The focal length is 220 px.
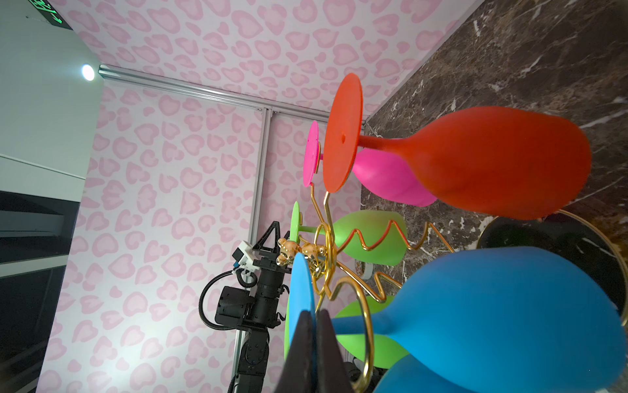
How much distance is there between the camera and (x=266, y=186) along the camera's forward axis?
0.839 metres

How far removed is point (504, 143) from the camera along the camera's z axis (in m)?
0.144

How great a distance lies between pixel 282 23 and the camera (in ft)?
1.770

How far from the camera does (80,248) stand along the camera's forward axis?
0.695m

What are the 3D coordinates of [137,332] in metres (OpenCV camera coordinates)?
(-0.559, 0.404, 0.699)

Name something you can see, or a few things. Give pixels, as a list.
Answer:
- wine glass rack (326, 259)
- blue wine glass (509, 306)

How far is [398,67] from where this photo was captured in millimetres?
627

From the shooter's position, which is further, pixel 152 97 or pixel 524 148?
pixel 152 97

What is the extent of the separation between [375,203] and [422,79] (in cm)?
35.2

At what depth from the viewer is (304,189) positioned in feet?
2.853

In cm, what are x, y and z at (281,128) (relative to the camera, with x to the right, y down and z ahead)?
(-12.4, -25.8, 87.4)

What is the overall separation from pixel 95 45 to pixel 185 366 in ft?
3.214

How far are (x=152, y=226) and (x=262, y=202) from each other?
37.2 centimetres

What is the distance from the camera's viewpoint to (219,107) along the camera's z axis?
833 mm

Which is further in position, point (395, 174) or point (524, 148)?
point (395, 174)

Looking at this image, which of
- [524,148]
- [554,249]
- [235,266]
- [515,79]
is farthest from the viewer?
[235,266]

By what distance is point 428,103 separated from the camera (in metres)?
0.523

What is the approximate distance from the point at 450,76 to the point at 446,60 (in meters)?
0.047
